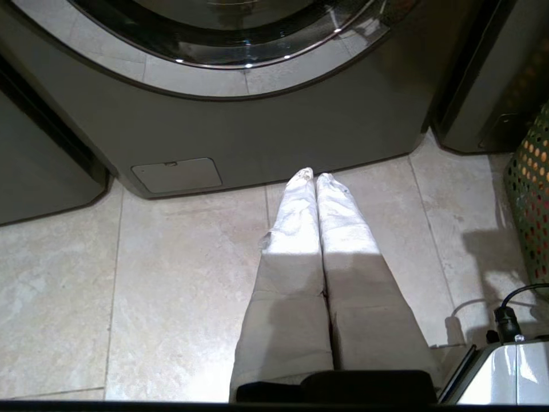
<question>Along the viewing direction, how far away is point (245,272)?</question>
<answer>about 76.3 cm</answer>
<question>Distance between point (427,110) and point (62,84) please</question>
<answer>about 61.8 cm</answer>
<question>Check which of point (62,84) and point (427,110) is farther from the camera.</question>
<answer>point (427,110)</answer>
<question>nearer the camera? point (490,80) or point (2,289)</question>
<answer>point (490,80)</answer>
